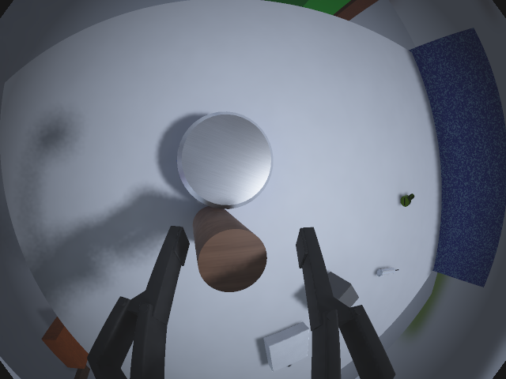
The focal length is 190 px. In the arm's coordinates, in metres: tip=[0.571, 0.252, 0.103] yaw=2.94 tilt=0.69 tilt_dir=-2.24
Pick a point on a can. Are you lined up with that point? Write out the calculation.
Can: at (224, 160)
Going straight down, the gripper lands at: (221, 216)
Gap right in the image ≈ -0.003 m
Gap up in the image ≈ 0.054 m
Image right, in the arm's axes = (cos(yaw), sin(yaw)) = (cos(2.94), sin(2.94)) = (-0.980, 0.200)
Image up, in the arm's axes = (-sin(yaw), cos(yaw)) = (-0.200, -0.980)
Move = gap right * image right + gap up * image up = -0.003 * (-0.980, 0.200) + 0.054 * (-0.200, -0.980) = (-0.008, -0.054) m
New position = tip + move = (0.571, 0.252) + (-0.008, -0.054) = (0.563, 0.198) m
Length of the move = sqrt((-0.008)^2 + (-0.054)^2) = 0.055 m
Lined up (within 0.02 m)? 0.055 >= 0.02, so no
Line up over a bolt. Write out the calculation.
Bolt: at (406, 200)
Going straight down, the gripper lands at: (221, 216)
Gap right in the image ≈ 0.353 m
Gap up in the image ≈ -0.001 m
Image right, in the arm's axes = (cos(yaw), sin(yaw)) = (cos(2.94), sin(2.94)) = (-0.980, 0.200)
Image up, in the arm's axes = (-sin(yaw), cos(yaw)) = (-0.200, -0.980)
Move = gap right * image right + gap up * image up = 0.353 * (-0.980, 0.200) + (-0.001) * (-0.200, -0.980) = (-0.346, 0.072) m
New position = tip + move = (0.571, 0.252) + (-0.346, 0.072) = (0.225, 0.324) m
Length of the move = sqrt((-0.346)^2 + 0.072^2) = 0.353 m
Lined up before the move (within 0.02 m)? 0.353 >= 0.02, so no
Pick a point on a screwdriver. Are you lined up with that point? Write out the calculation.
Screwdriver: at (386, 272)
Going straight down, the gripper lands at: (221, 216)
Gap right in the image ≈ 0.311 m
Gap up in the image ≈ -0.145 m
Image right, in the arm's axes = (cos(yaw), sin(yaw)) = (cos(2.94), sin(2.94)) = (-0.980, 0.200)
Image up, in the arm's axes = (-sin(yaw), cos(yaw)) = (-0.200, -0.980)
Move = gap right * image right + gap up * image up = 0.311 * (-0.980, 0.200) + (-0.145) * (-0.200, -0.980) = (-0.276, 0.204) m
New position = tip + move = (0.571, 0.252) + (-0.276, 0.204) = (0.295, 0.456) m
Length of the move = sqrt((-0.276)^2 + 0.204^2) = 0.343 m
Lined up (within 0.02 m)? 0.343 >= 0.02, so no
